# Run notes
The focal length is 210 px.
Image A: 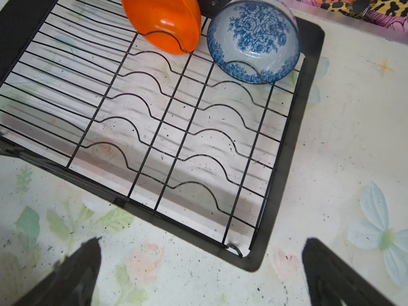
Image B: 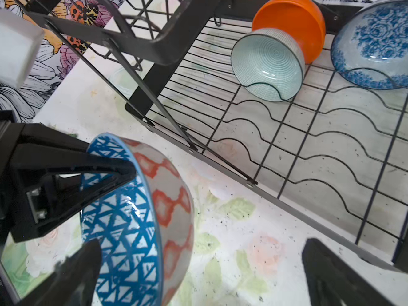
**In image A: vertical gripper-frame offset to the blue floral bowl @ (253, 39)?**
Up by 6.6 cm.

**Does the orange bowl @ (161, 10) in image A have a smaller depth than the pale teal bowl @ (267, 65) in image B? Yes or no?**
Yes.

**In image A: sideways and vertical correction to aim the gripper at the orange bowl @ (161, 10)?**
Left by 5.4 cm; up by 10.1 cm.

